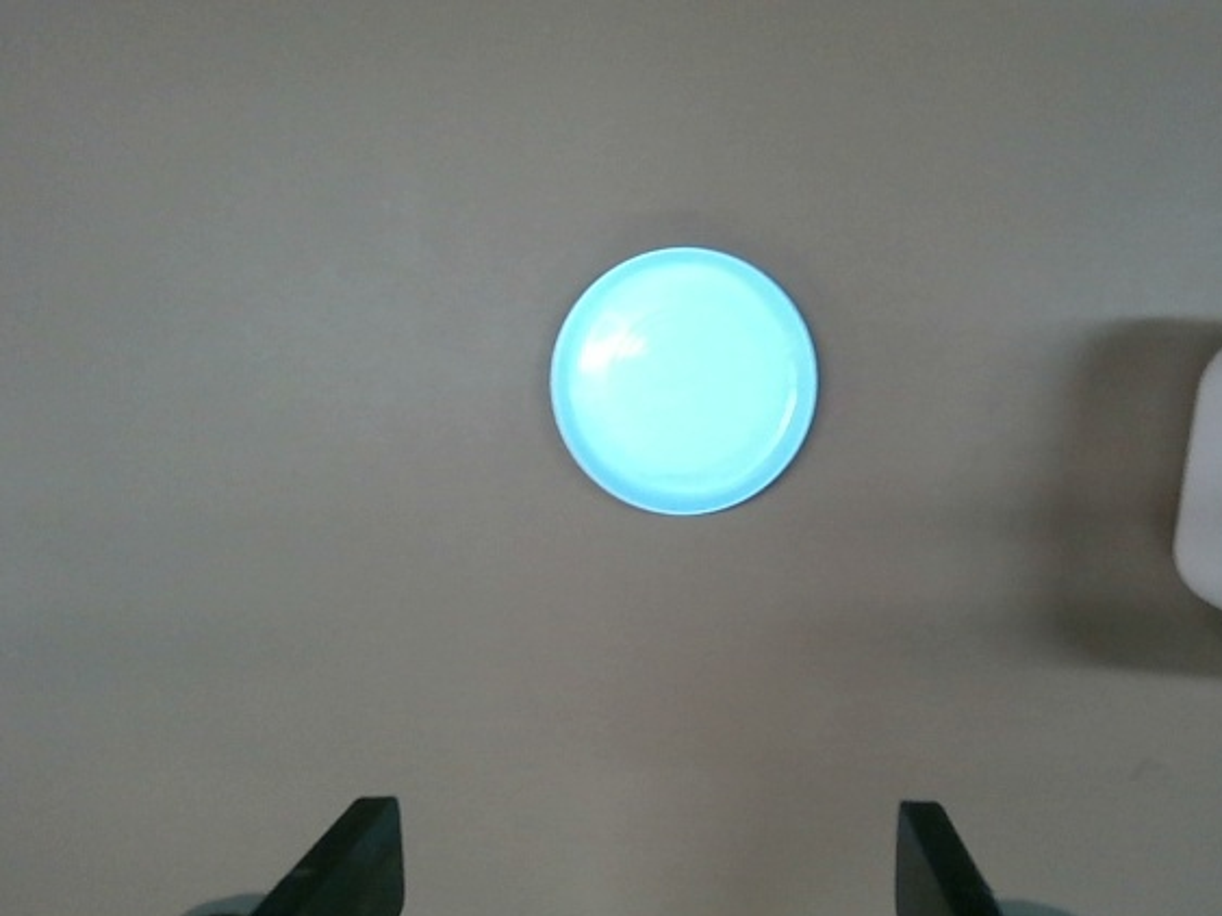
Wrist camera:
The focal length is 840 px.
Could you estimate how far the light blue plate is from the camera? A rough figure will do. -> 60 centimeters.
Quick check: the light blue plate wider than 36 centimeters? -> No.
